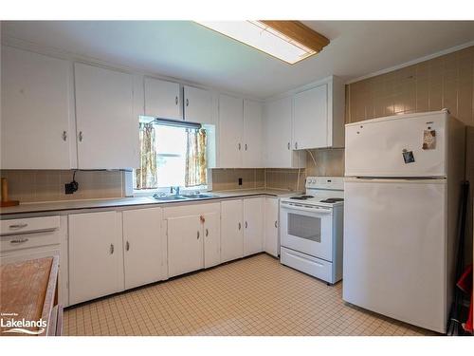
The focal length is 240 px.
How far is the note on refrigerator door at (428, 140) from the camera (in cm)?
168.5
